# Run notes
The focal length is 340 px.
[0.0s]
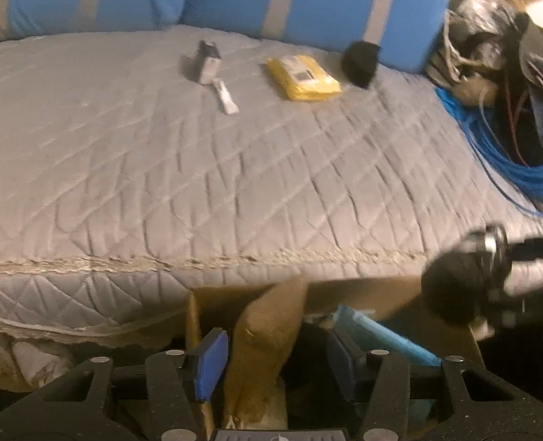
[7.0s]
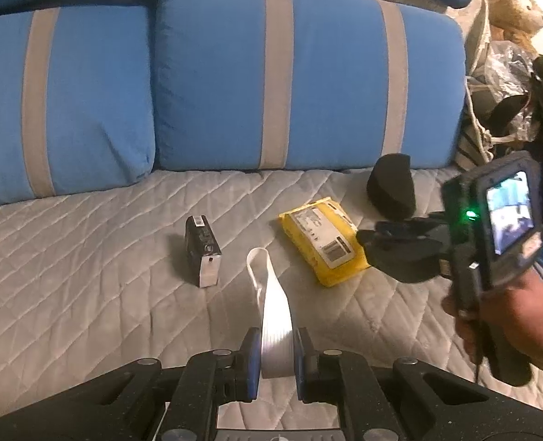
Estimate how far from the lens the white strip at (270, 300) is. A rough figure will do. It's about 0.16 m away.
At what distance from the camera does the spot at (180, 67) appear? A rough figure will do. Its depth is about 0.47 m.
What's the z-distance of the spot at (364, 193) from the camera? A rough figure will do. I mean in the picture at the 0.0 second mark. Its depth is about 0.40 m.
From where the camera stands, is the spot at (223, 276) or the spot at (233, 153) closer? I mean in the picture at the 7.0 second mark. Should be the spot at (223, 276).
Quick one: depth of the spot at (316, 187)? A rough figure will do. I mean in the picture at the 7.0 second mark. The depth is 0.55 m.
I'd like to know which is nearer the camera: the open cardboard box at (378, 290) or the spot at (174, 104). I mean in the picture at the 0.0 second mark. The open cardboard box at (378, 290), by the look of it.
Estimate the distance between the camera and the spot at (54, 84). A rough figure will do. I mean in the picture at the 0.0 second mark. Its depth is about 0.42 m.
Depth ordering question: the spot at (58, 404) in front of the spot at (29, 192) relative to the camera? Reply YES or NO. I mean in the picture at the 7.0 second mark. YES
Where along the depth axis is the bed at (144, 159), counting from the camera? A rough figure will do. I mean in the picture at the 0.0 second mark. 0.35 m or so.
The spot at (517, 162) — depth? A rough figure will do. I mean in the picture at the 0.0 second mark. The depth is 0.57 m.
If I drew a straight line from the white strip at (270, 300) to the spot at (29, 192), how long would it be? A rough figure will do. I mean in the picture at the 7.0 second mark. approx 0.51 m
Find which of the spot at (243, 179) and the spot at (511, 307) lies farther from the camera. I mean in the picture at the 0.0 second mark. That's the spot at (243, 179).
